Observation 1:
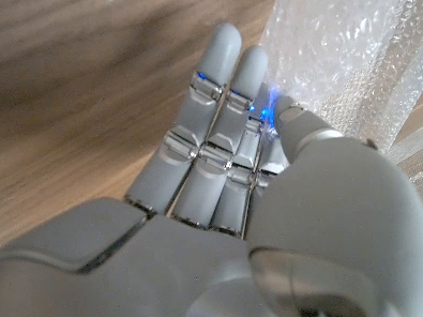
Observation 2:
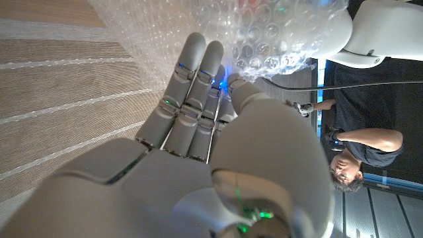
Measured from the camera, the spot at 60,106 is 407 mm away.
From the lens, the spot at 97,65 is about 464 mm away.
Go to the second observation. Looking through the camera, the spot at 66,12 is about 356 mm away.
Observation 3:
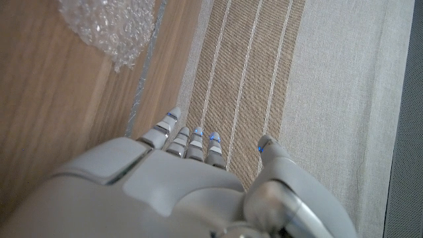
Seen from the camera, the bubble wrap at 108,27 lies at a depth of 130 mm.
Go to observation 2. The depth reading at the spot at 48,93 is 390 mm.
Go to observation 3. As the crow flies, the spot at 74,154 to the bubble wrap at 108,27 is 109 mm.
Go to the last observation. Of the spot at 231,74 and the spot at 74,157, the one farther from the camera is the spot at 231,74.
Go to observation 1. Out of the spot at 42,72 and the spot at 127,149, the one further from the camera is the spot at 127,149.
